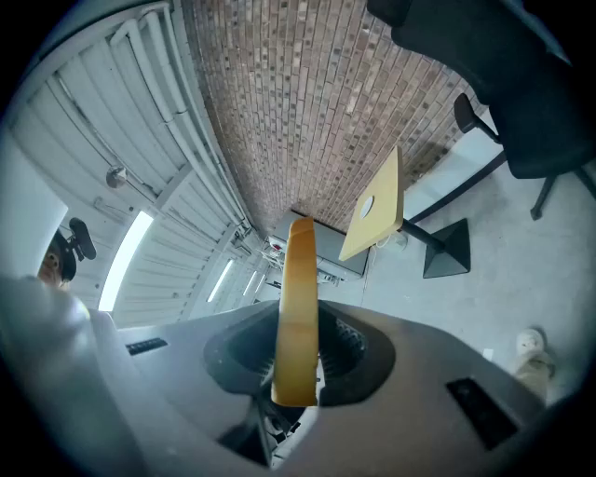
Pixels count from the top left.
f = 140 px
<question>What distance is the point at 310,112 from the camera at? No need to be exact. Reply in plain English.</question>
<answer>The range from the camera to the point at 310,112 is 88 centimetres.</answer>
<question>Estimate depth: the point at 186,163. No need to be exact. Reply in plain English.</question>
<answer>Relative to the camera, the point at 186,163 sits at a depth of 161 centimetres.</answer>
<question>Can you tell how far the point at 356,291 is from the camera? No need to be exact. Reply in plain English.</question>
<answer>The estimated depth of the point at 356,291 from the camera is 211 centimetres.</answer>
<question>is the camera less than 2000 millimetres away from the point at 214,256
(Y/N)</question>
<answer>N.</answer>
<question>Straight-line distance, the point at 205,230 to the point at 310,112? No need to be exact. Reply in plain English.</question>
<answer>The distance from the point at 205,230 to the point at 310,112 is 294 centimetres.</answer>
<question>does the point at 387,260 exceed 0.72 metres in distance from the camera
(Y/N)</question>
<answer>Y.</answer>
